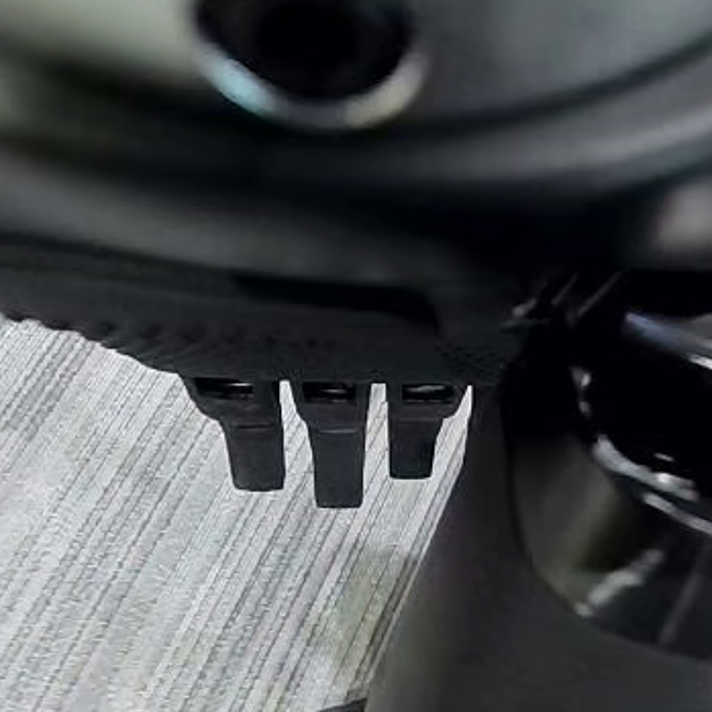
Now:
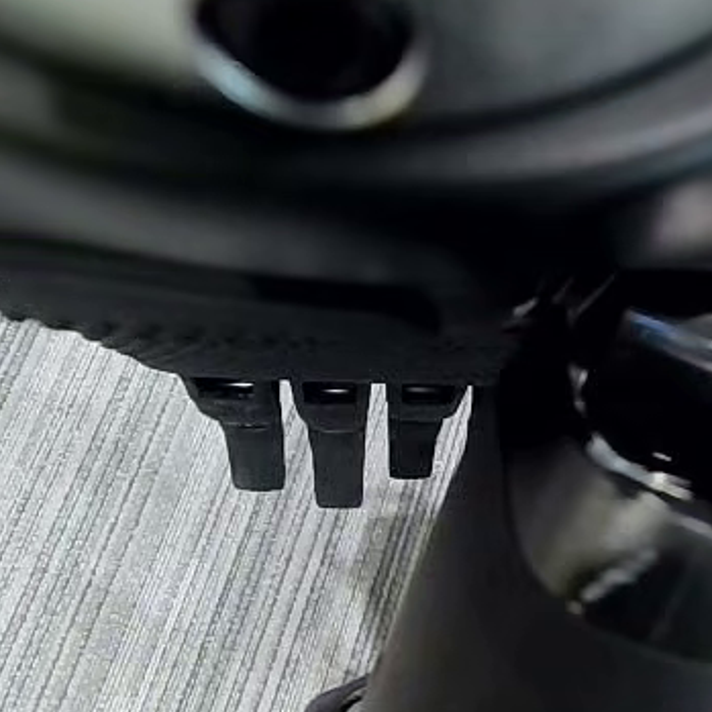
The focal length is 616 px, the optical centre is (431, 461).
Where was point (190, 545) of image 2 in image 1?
[215, 550]
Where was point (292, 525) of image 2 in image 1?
[314, 542]
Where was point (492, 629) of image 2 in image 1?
on the gripper
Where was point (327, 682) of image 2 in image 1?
[329, 699]
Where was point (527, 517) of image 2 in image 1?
on the gripper
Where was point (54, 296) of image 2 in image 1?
on the gripper
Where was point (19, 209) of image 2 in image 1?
on the gripper
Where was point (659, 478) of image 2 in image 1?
on the gripper
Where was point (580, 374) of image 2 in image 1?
on the gripper
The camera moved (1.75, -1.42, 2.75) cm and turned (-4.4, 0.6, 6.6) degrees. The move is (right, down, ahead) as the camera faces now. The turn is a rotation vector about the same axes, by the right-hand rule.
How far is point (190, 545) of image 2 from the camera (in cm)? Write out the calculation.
Match in image 1: (215, 550)
Lens distortion: small
With the camera's turn undone = (215, 550) rotated by (4.4, -0.6, -6.6) degrees = (219, 527)
Disparity in x = 219 - 190 = 29 px
Pixels from centre = 219 - 431 = -212 px
Depth = (focal length · move right - pixels from centre · move ahead) / disparity = (616 · 1.75 - (-212) · 2.75) / 29 = (1078 - (-583)) / 29 = 1661 / 29 = 57.3 cm
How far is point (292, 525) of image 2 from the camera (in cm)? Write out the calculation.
Match in image 1: (314, 542)
Lens distortion: small
With the camera's turn undone = (314, 542) rotated by (4.4, -0.6, -6.6) degrees = (316, 508)
Disparity in x = 316 - 292 = 24 px
Pixels from centre = 316 - 431 = -115 px
Depth = (focal length · move right - pixels from centre · move ahead) / disparity = (616 · 1.75 - (-115) · 2.75) / 24 = (1078 - (-316.25)) / 24 = 1394.25 / 24 = 58.1 cm
